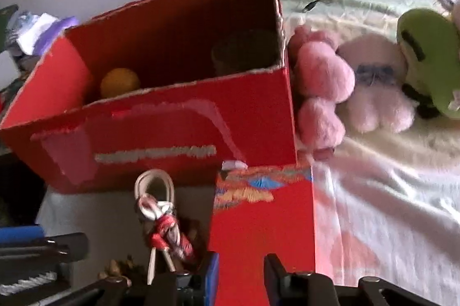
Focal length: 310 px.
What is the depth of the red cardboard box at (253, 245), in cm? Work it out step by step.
Physical size ≈ 7.0 cm
Opposite edges: (209, 241), (315, 251)
Apparent size = √((315 − 209)² + (251 − 241)²) = 106 px
Distance from the camera = focal length × physical size ÷ apparent size = 310 × 7.0 ÷ 106 = 20.5 cm
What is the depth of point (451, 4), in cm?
21.3
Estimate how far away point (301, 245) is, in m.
0.189
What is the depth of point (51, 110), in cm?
30.3
